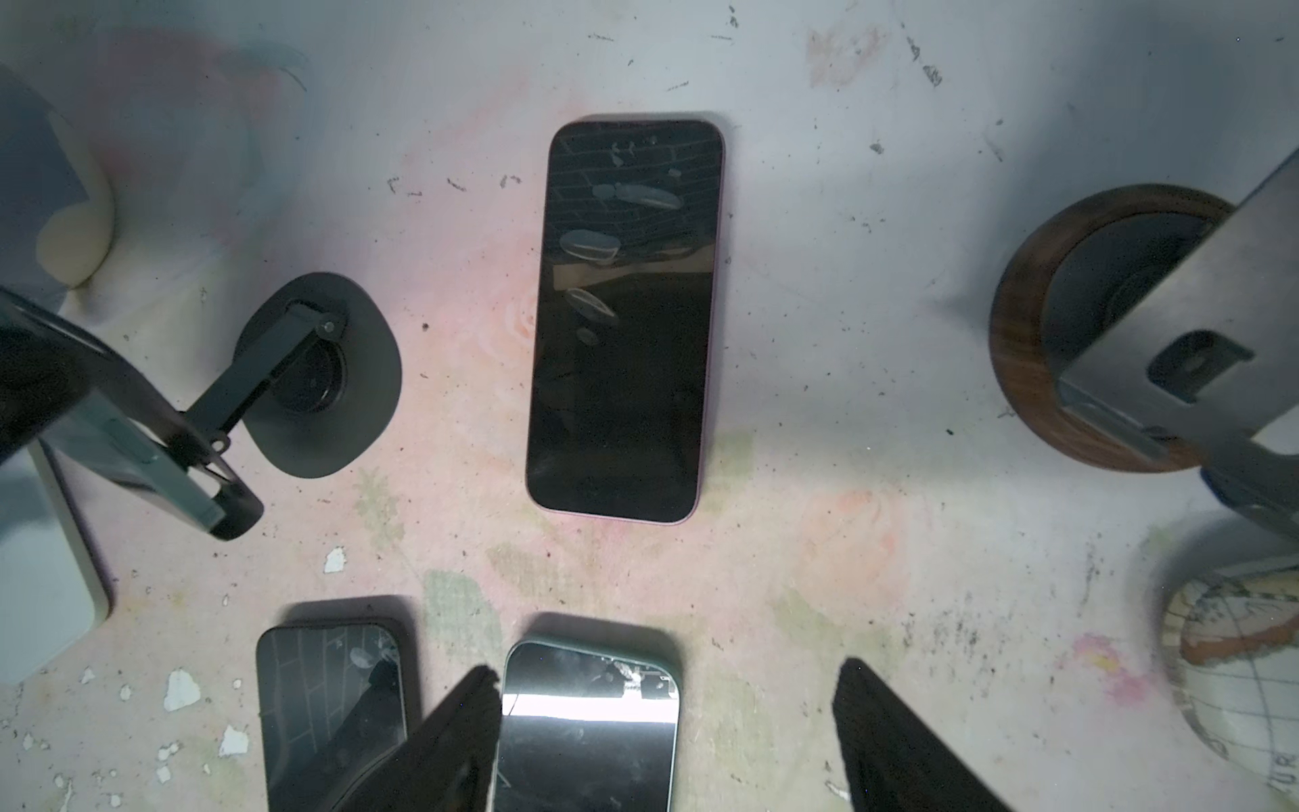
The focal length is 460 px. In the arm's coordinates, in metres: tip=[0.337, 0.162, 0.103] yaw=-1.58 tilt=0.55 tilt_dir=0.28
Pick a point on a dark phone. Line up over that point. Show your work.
Dark phone: pixel (633, 178)
Going straight down, the gripper lands at: (692, 572)
Gap right in the image ≈ -0.021 m
Gap up in the image ≈ 0.145 m
Image right, in the arm's axes = (cos(yaw), sin(yaw)) = (cos(-1.58), sin(-1.58)) = (-0.009, -1.000)
Image up, in the arm's axes = (-sin(yaw), cos(yaw)) = (1.000, -0.009)
Move = gap right × image right + gap up × image up = -0.021 × (-0.009, -1.000) + 0.145 × (1.000, -0.009) = (0.145, 0.020) m
Target = tip + move = (0.337, 0.162) + (0.145, 0.020) = (0.482, 0.182) m
Length of the move = √(0.145² + 0.020²) = 0.146 m
Lined up already (within 0.02 m)? 0.146 ≥ 0.02, so no
